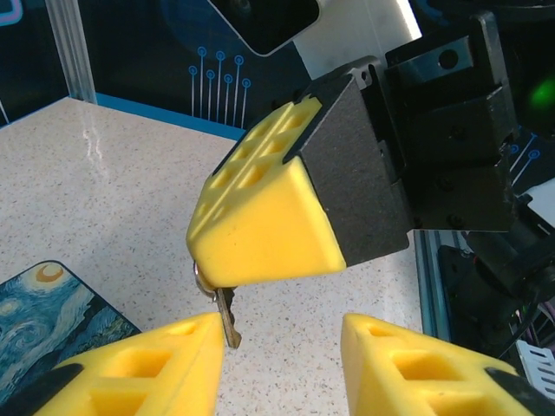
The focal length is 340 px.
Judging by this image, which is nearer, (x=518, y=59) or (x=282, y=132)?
(x=282, y=132)

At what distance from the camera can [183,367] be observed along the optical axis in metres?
0.06

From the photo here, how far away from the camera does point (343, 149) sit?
0.10m

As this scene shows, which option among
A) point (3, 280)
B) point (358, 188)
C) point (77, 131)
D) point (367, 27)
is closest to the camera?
point (358, 188)

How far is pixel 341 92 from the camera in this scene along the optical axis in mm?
98

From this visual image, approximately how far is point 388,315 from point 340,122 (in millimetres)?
353

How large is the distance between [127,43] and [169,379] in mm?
751

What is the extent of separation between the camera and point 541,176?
60.4cm

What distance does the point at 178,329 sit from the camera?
7.9 cm

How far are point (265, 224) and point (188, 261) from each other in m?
0.35

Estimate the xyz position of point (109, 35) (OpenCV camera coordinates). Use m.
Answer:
(-0.332, -0.339, 0.661)

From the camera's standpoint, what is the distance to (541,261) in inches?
12.03

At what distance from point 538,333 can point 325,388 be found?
11.05 inches

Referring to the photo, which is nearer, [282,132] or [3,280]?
[282,132]

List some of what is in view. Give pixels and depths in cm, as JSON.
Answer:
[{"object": "speckled counter", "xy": [104, 191], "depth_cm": 48.7}]

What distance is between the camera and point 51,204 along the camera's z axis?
1.483 ft

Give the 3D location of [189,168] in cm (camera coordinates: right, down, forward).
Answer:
(-14.6, -6.5, 56.0)

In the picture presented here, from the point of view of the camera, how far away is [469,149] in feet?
0.35
